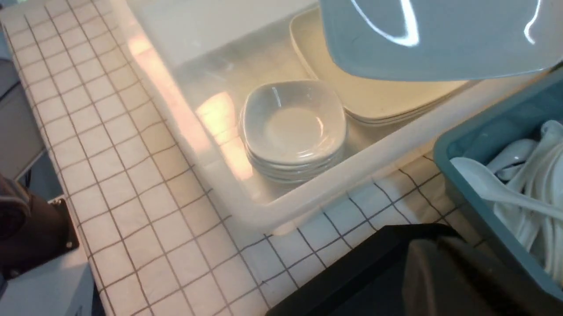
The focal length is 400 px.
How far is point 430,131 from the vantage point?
39.3 centimetres

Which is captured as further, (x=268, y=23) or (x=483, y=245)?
(x=268, y=23)

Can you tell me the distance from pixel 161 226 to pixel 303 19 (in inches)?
14.77

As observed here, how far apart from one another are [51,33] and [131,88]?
0.734 feet

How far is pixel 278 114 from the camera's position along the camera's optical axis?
0.518m

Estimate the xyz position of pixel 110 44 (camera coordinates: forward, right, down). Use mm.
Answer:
(687, -307, -207)

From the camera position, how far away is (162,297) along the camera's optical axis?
1.529ft

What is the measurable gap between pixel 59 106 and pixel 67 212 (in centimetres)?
18.8

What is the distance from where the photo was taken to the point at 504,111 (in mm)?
448

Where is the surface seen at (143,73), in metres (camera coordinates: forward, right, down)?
(0.459, -0.168, -0.105)

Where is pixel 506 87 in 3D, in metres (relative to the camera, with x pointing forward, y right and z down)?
(0.418, 0.226, -0.081)

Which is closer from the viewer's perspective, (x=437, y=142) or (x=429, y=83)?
(x=437, y=142)

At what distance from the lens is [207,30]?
2.021 ft

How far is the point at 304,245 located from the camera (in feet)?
1.592

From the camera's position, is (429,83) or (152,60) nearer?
(152,60)

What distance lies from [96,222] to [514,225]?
20.03 inches

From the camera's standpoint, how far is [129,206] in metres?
0.527

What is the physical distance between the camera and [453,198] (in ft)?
1.632

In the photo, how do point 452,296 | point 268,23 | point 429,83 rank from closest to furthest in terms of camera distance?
point 452,296, point 429,83, point 268,23

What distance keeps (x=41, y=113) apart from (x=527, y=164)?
68.8cm

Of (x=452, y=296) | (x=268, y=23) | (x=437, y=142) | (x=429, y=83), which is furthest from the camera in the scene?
(x=268, y=23)

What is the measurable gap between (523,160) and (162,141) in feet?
1.582

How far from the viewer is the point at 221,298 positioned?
0.460 meters
